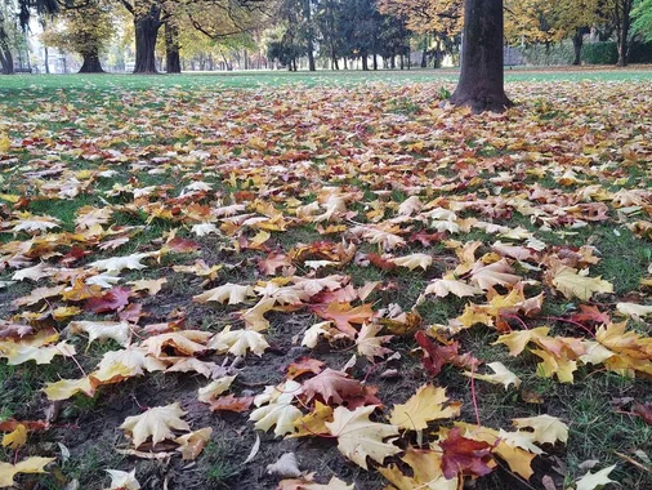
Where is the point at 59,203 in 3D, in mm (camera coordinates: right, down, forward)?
(-1689, -268, 3266)

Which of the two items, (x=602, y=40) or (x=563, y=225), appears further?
(x=602, y=40)

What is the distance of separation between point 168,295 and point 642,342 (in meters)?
1.76

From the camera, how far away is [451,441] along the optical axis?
122 cm

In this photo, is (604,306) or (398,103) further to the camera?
(398,103)

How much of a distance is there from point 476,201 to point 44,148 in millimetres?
4162

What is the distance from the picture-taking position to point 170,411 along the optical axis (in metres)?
1.42

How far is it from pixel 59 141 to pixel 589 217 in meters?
5.02

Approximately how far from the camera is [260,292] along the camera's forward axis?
2058 mm

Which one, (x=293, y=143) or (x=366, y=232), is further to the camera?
(x=293, y=143)

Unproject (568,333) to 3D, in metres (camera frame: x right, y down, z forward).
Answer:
(0.85, 0.31, 1.73)

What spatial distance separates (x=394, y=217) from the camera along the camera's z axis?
289cm

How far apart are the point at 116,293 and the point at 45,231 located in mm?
980

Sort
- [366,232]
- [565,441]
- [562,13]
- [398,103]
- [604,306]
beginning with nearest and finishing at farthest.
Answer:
[565,441]
[604,306]
[366,232]
[398,103]
[562,13]

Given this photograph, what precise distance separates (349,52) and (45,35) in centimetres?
2109

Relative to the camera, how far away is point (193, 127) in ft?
20.3

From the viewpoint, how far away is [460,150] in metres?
4.58

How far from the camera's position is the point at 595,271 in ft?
7.08

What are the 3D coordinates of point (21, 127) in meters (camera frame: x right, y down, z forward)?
(-3.66, -1.42, 6.18)

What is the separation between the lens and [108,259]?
235cm

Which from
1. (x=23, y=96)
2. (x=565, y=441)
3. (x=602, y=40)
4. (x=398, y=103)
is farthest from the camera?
(x=602, y=40)

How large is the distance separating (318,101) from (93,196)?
241 inches

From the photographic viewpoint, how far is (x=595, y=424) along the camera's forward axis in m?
1.34
